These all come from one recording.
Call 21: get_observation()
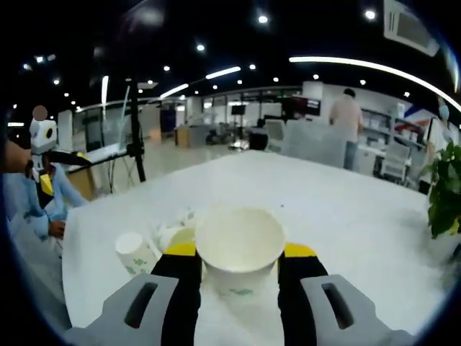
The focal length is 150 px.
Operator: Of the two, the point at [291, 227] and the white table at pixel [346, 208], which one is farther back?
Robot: the white table at pixel [346, 208]
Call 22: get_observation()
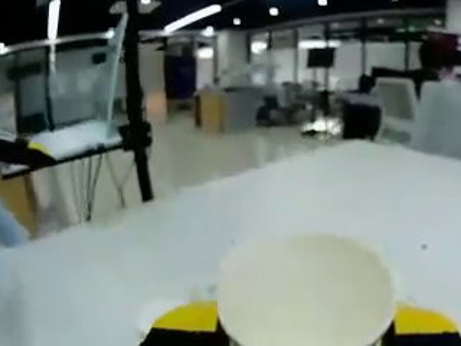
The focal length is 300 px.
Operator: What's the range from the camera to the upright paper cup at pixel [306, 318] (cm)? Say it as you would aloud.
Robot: eight centimetres
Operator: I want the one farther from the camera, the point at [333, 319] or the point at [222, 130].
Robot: the point at [222, 130]
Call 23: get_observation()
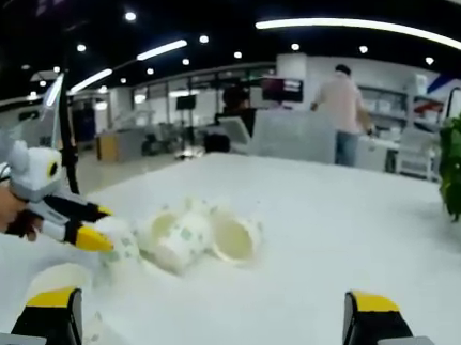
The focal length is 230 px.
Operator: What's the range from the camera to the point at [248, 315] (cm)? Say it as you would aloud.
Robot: twenty-three centimetres
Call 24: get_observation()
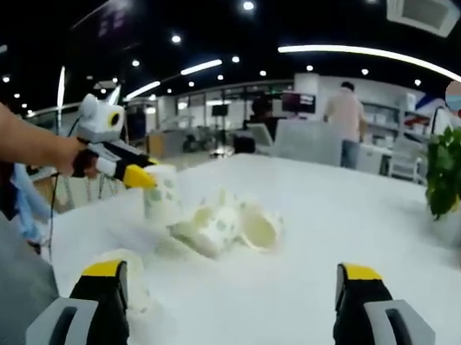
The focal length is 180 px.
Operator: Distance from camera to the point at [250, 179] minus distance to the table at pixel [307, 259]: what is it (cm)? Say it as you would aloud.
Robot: forty-six centimetres
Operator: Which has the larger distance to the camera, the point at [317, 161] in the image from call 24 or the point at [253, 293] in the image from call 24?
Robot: the point at [317, 161] in the image from call 24
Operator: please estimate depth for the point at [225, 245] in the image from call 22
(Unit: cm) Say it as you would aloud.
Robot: forty-seven centimetres
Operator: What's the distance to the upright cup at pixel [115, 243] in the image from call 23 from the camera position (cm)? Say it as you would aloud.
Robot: twenty-six centimetres
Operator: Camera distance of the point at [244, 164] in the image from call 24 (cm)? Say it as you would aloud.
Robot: one hundred centimetres
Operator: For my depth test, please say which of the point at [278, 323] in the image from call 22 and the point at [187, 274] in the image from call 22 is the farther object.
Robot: the point at [187, 274] in the image from call 22
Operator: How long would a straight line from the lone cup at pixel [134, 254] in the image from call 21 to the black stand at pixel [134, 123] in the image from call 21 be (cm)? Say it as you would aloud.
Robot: sixty-four centimetres
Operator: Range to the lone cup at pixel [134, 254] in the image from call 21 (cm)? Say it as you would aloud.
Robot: fifteen centimetres
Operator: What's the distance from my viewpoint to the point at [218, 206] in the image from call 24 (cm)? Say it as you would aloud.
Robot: thirty-six centimetres
